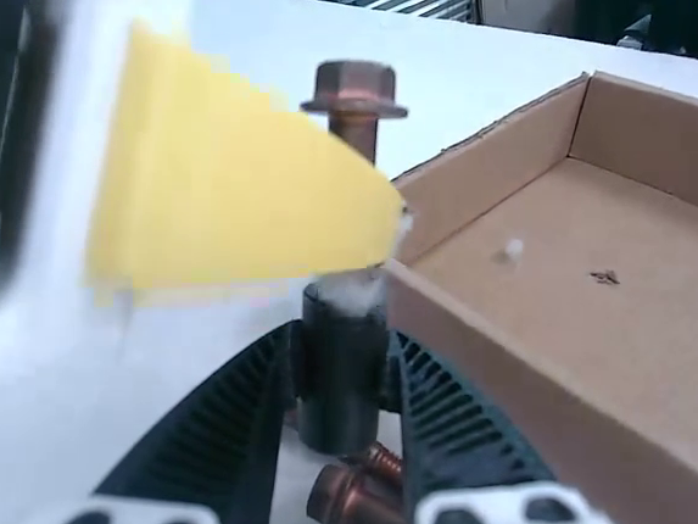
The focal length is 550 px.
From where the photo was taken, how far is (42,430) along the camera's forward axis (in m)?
0.187

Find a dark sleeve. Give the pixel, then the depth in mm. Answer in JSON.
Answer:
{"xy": [341, 397], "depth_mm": 117}

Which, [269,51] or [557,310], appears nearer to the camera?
[557,310]

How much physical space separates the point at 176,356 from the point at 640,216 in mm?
195

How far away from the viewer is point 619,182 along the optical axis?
0.250 metres

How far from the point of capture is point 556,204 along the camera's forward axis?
0.243 metres

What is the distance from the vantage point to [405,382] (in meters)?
0.105

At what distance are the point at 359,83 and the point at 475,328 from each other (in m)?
0.070

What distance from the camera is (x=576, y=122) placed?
0.839 ft

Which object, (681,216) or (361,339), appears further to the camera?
(681,216)

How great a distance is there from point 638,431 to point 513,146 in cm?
13.7

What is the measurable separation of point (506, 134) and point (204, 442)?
6.97 inches

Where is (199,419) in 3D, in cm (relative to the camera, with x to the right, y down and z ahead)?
(-2.5, 2.7, 9.4)

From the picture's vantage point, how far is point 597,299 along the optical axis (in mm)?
201

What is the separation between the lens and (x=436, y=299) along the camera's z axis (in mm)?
147

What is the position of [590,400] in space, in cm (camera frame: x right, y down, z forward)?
(5.5, 3.2, 12.8)

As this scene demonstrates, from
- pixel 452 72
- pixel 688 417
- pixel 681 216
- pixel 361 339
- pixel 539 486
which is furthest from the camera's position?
pixel 452 72

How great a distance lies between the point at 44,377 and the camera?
0.678ft
